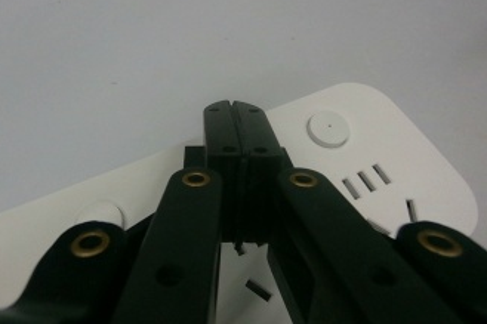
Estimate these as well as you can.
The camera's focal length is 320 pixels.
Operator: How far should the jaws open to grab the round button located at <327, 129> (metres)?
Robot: 0.015
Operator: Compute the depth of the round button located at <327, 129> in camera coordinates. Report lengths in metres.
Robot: 0.116
